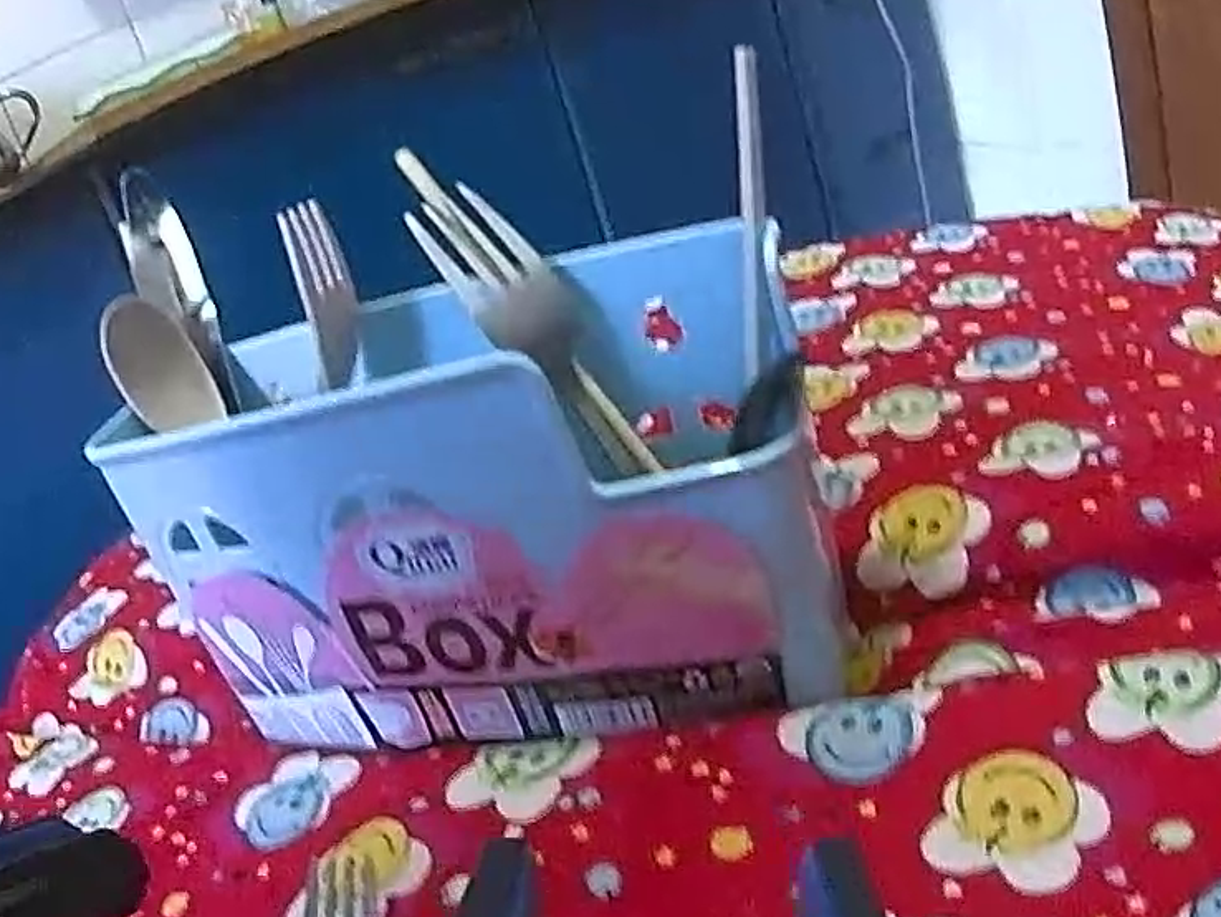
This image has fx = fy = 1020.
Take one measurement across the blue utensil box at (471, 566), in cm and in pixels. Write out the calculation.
Actual size ≈ 12.7 cm
Edge pixels: (420, 290), (504, 740)
Size in pixels = √((504 − 420)² + (740 − 290)²) = 458 px
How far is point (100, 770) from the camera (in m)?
0.322
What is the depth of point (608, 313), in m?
0.263
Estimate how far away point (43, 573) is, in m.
0.721
